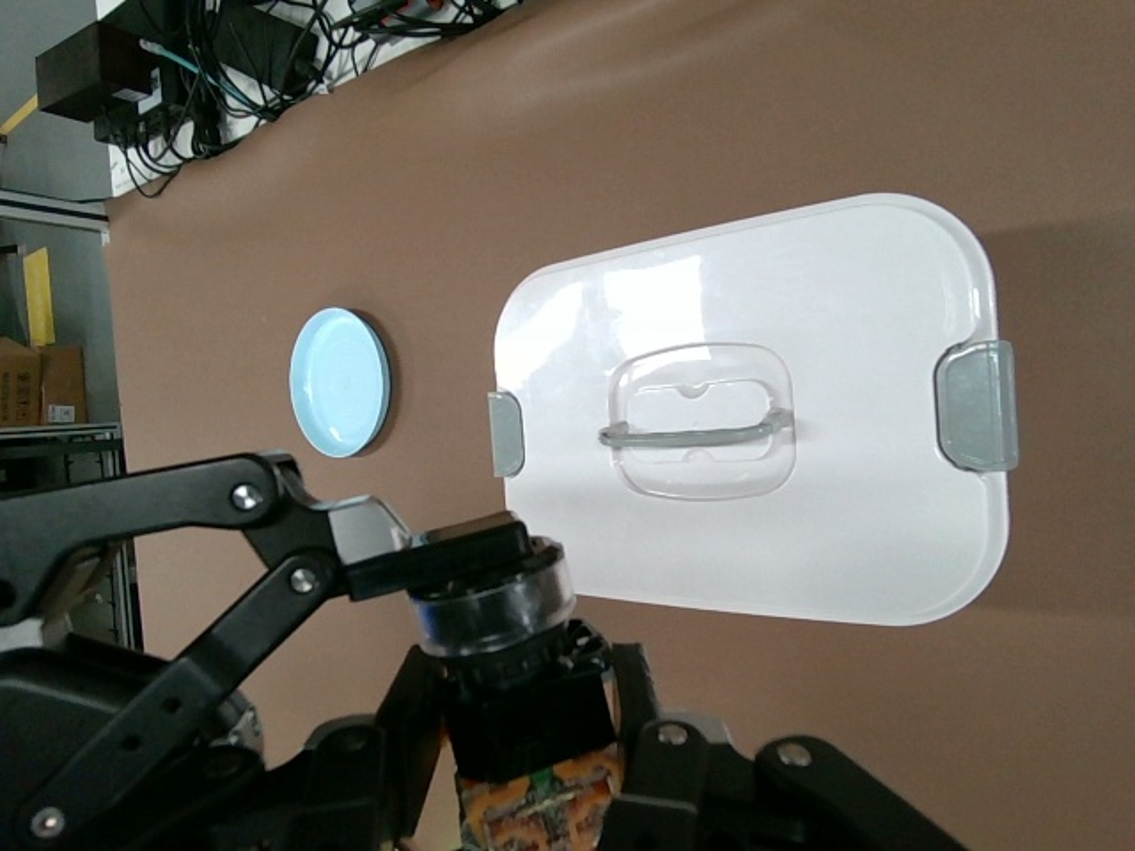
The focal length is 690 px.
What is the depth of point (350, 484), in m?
0.87
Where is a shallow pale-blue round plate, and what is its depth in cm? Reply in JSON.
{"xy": [341, 364], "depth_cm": 85.1}
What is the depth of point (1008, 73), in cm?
45.4
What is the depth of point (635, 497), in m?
0.46
